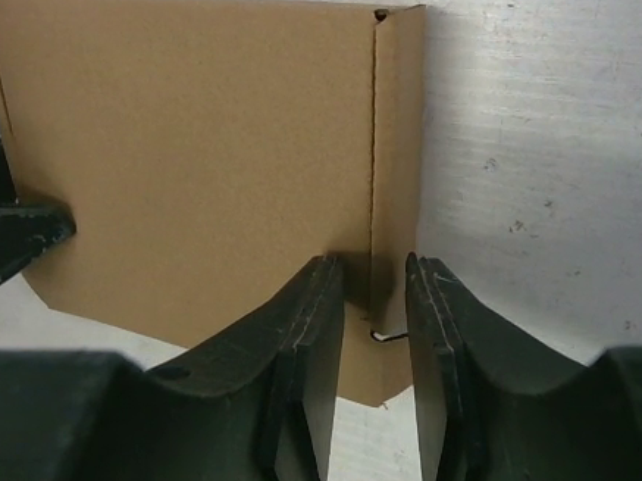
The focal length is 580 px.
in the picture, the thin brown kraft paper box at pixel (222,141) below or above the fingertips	above
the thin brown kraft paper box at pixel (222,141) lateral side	left
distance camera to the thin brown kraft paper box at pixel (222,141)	14.9cm
